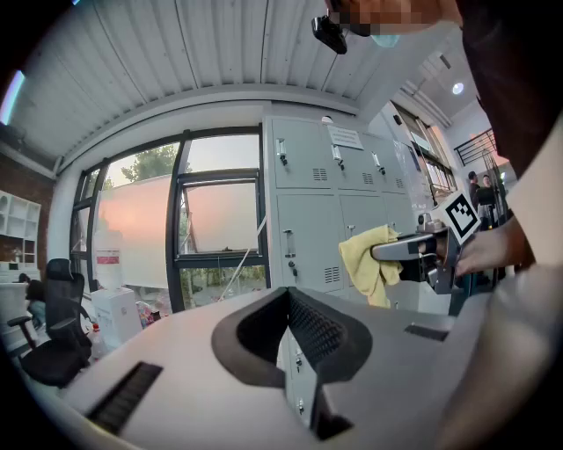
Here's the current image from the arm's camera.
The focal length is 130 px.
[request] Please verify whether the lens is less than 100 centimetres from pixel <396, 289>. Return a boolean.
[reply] True
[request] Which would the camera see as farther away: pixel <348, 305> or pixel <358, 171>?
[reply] Pixel <358, 171>
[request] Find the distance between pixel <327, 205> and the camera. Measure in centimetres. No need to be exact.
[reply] 57 centimetres
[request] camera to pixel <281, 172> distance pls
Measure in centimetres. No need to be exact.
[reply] 56 centimetres
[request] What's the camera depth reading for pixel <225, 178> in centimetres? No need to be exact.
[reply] 126 centimetres
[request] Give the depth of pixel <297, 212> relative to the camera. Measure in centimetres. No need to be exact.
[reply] 54 centimetres
